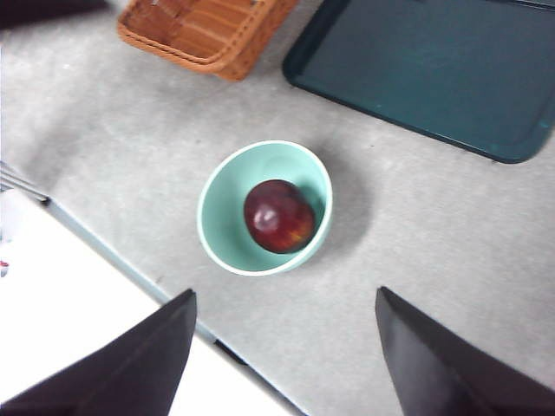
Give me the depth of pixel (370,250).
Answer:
33.7 centimetres.
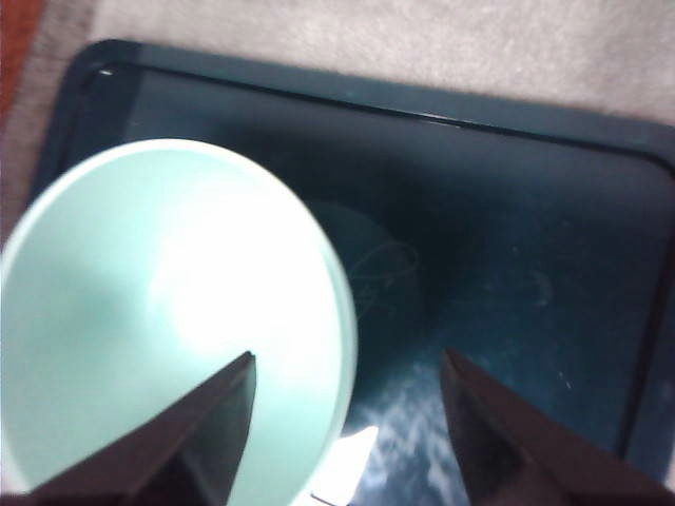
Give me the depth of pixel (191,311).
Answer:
18.8 centimetres.
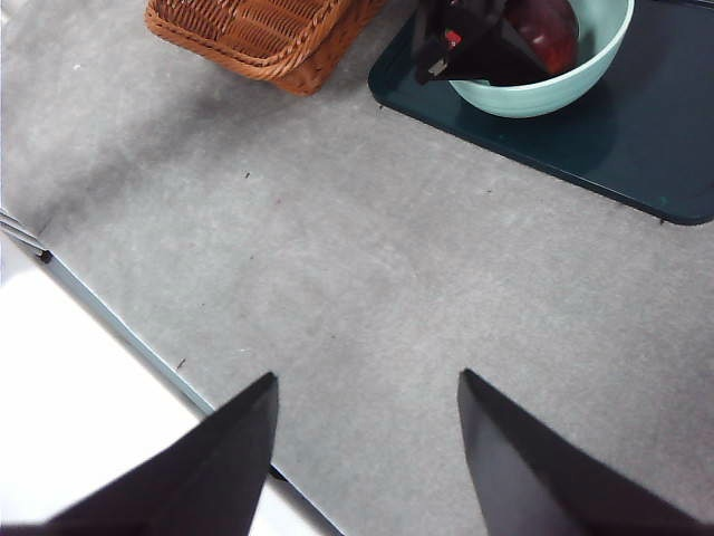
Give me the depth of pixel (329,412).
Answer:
31.6 centimetres.
